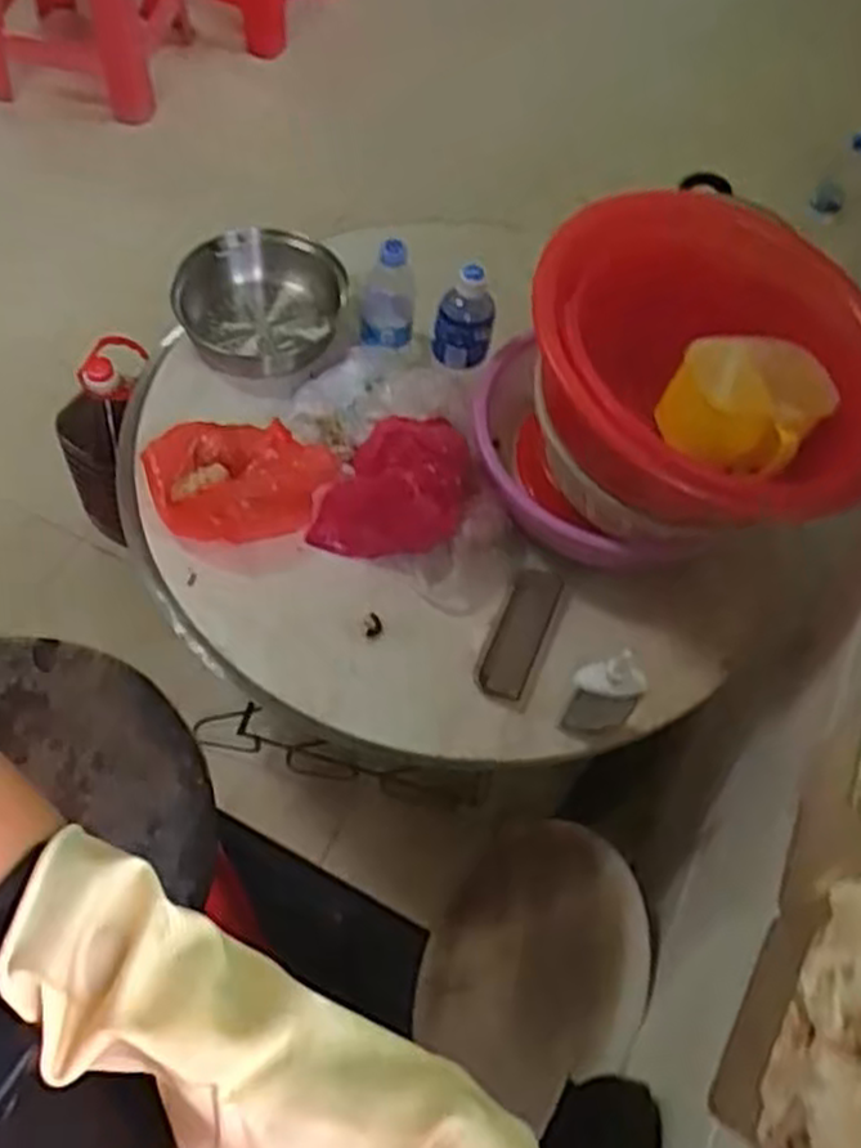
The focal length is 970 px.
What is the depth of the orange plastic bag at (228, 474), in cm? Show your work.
Edges: (144, 478), (340, 472)
Real size ≈ 21.9 cm
Size in pixels = √((340 − 144)² + (478 − 472)²) = 196 px
Depth = focal length × real size / size in pixels = 970 × 21.9 / 196 = 108.4 cm
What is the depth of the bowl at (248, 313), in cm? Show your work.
Edges: (169, 299), (347, 299)
Real size ≈ 22.7 cm
Size in pixels = 347 − 169 = 178 px
Depth = focal length × real size / size in pixels = 970 × 22.7 / 178 = 123.7 cm
